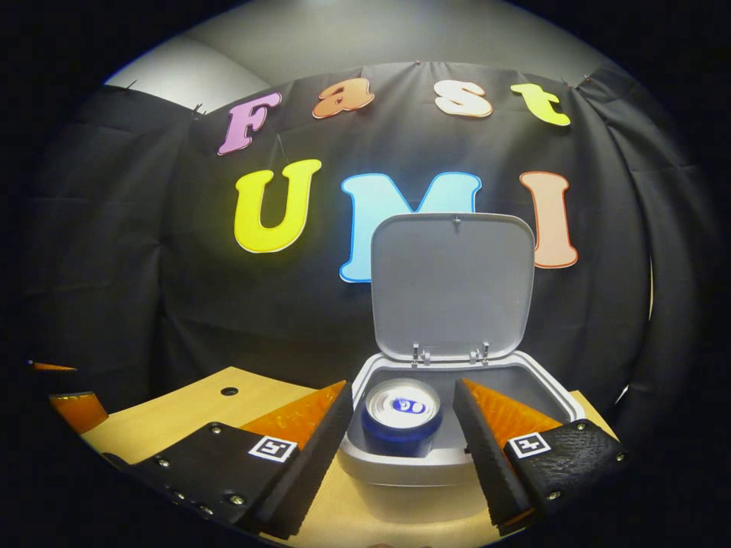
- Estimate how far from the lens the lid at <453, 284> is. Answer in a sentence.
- Measured from the camera, the lid at <453, 284> is 25.9 cm away.
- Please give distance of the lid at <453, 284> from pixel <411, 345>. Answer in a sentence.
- The 3D distance between the lid at <453, 284> and pixel <411, 345> comes to 10.0 cm.
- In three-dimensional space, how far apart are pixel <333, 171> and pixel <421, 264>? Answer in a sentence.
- From pixel <333, 171> to pixel <421, 264> it is 46.7 cm.
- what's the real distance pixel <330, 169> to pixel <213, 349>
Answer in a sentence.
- A string stretched from pixel <330, 169> to pixel <213, 349> would measure 76.3 cm.
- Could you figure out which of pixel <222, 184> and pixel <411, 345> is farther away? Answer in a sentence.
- Of pixel <222, 184> and pixel <411, 345>, the more distant from the viewpoint is pixel <222, 184>.
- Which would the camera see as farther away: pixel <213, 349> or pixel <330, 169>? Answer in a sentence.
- Between pixel <213, 349> and pixel <330, 169>, the object deeper in the scene is pixel <213, 349>.
